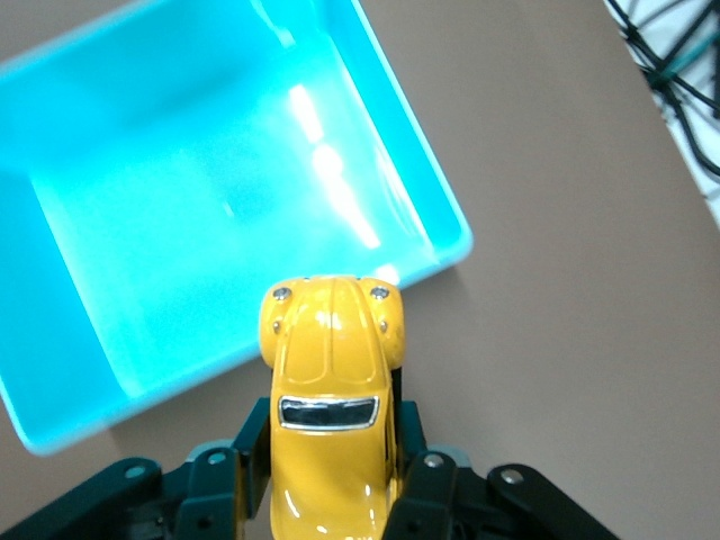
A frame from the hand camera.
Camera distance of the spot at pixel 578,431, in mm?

366

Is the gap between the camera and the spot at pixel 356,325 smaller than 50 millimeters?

No

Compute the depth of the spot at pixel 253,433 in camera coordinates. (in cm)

13.4

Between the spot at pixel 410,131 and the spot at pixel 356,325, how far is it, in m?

0.220

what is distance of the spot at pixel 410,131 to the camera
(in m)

0.311

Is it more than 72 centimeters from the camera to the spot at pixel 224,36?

No

